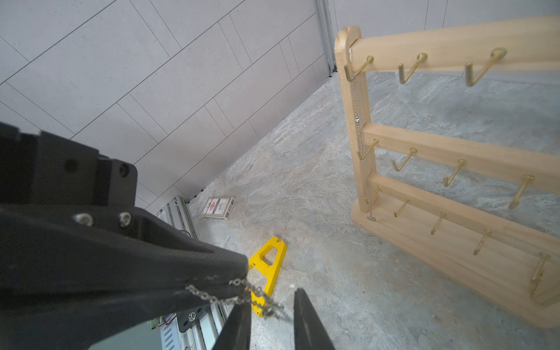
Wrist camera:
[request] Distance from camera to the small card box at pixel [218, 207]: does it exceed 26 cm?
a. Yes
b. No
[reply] a
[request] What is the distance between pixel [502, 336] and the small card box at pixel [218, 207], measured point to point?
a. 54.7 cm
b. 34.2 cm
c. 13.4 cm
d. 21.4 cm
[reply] a
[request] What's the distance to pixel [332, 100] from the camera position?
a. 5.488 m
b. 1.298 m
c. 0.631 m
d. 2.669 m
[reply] c
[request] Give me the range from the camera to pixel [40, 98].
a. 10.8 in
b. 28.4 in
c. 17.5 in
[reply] c
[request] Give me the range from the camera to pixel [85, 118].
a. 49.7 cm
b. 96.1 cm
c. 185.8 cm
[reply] a
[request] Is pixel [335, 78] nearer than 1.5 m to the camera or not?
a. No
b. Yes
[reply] b
